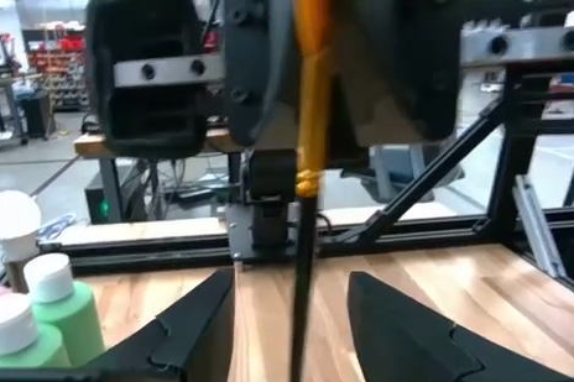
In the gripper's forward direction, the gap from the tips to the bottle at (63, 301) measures 14 cm.
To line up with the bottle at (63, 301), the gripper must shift left.
